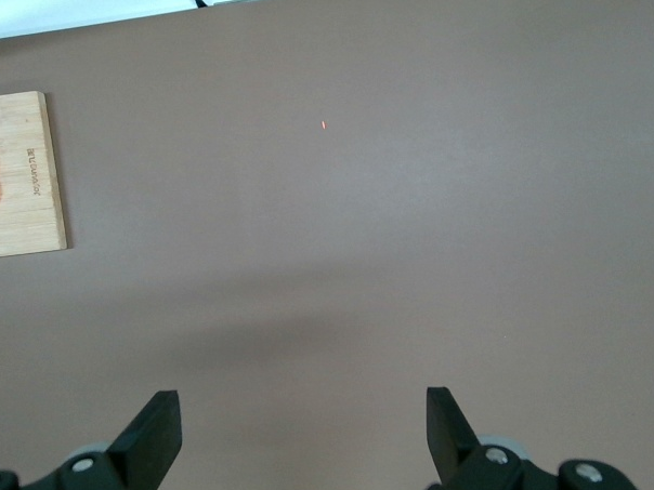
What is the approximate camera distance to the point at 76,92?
63.1cm

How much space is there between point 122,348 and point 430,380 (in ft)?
1.56

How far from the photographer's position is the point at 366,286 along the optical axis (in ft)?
2.05

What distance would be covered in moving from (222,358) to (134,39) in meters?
0.50

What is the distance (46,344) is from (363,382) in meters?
0.50

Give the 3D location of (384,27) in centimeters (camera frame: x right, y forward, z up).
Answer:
(8.4, 60.0, 31.5)

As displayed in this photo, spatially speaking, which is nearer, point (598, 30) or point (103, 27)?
point (598, 30)

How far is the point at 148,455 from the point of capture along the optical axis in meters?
0.12

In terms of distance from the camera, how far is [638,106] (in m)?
0.59

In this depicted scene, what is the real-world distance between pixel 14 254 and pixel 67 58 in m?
0.31

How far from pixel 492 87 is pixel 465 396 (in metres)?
0.46

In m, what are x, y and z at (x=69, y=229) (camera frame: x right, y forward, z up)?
(-0.395, 0.644, 0.023)

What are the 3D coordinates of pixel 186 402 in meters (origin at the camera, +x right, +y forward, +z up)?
(-0.218, 0.651, -0.246)

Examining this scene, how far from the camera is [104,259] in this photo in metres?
0.65

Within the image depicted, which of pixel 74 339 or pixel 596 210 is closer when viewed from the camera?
pixel 596 210

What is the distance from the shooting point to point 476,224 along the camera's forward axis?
61.1 cm

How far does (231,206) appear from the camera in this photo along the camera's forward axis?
629 mm

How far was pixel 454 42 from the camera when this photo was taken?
59.7 centimetres

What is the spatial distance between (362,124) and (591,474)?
1.856ft

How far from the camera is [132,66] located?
2.048 ft

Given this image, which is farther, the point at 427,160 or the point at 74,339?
the point at 74,339
